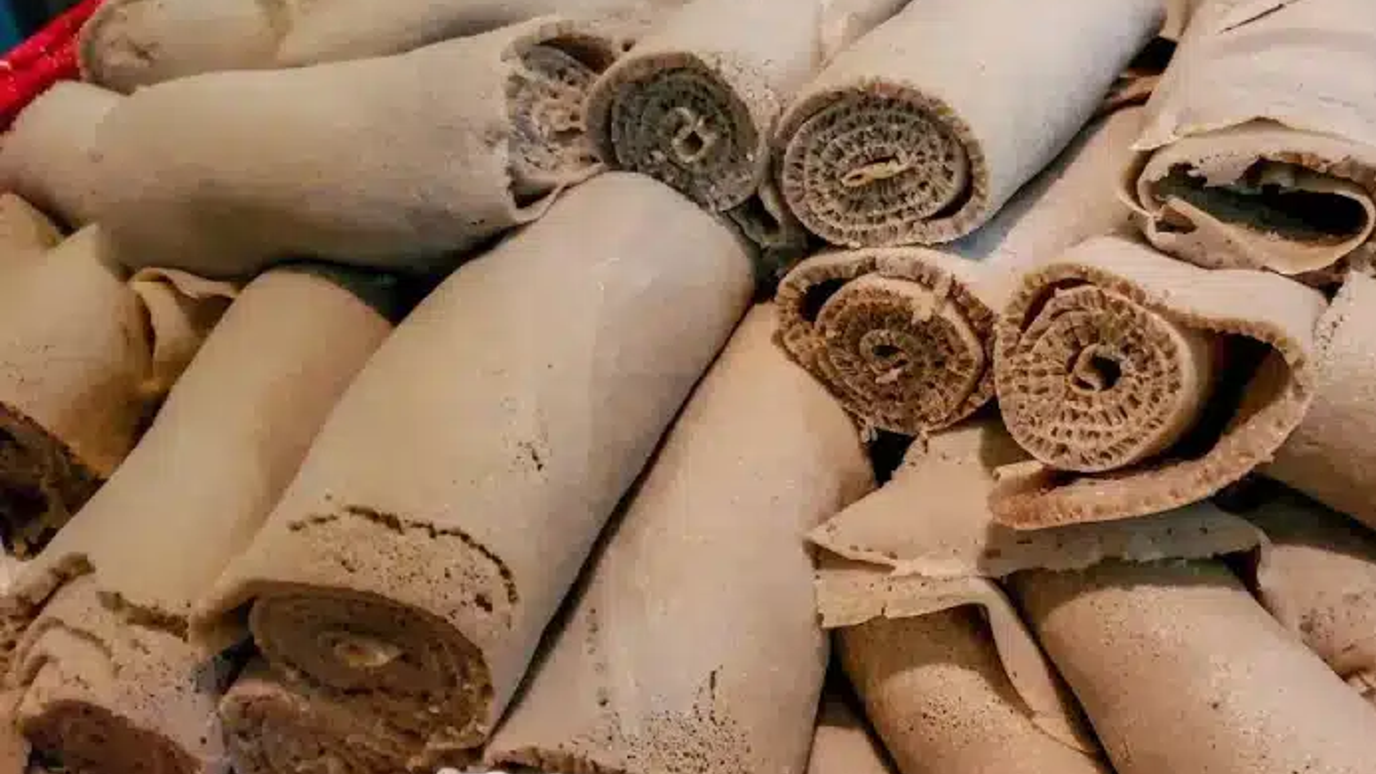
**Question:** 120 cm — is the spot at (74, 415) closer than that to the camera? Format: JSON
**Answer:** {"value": true}

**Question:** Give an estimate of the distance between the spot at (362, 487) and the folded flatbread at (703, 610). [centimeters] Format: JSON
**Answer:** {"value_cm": 8.0}

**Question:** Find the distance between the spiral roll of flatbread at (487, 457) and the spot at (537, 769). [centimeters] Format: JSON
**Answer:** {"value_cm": 6.8}

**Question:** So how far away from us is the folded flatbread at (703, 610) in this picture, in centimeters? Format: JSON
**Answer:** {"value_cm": 58.6}

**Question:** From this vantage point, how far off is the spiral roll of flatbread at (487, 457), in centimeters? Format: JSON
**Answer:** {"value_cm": 57.3}

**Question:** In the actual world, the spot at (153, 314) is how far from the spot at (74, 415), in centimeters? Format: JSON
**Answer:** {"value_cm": 3.3}

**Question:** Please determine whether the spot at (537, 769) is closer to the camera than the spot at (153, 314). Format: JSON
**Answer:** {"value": true}

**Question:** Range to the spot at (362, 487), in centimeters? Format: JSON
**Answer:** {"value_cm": 56.6}

